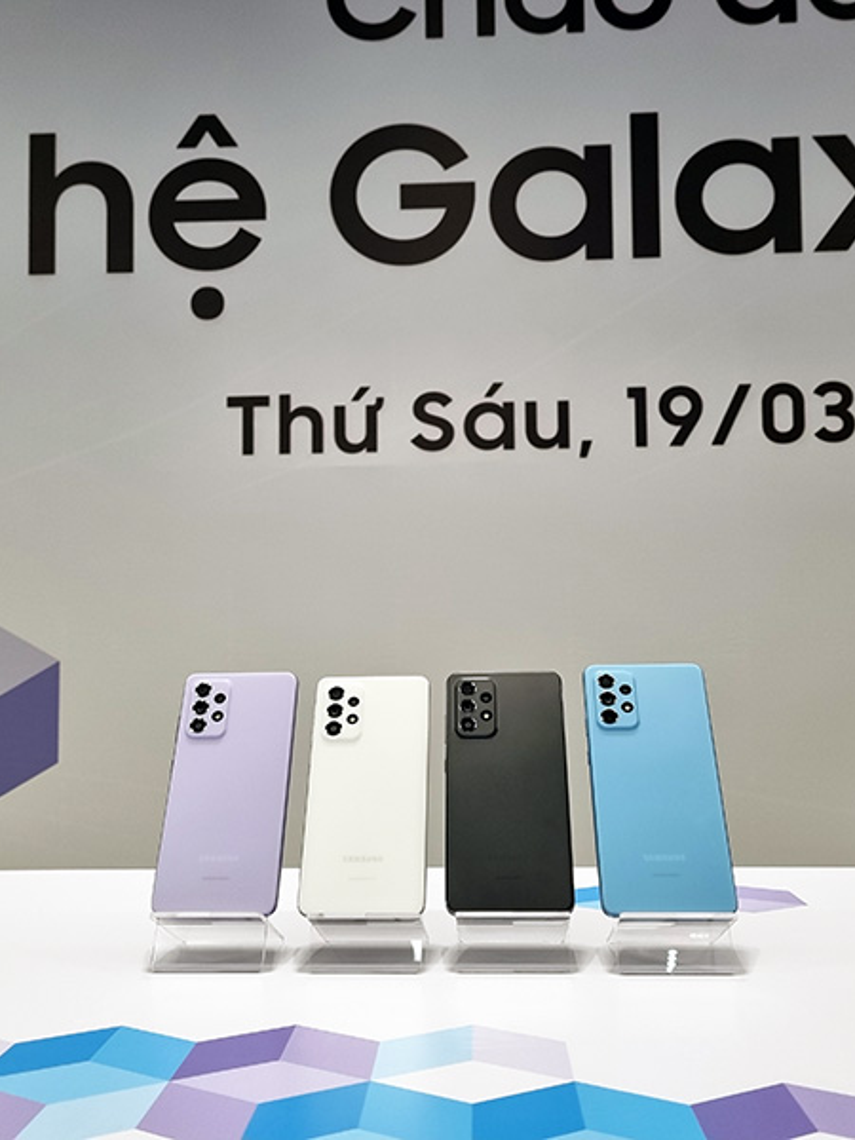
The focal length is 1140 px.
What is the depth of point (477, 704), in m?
0.74
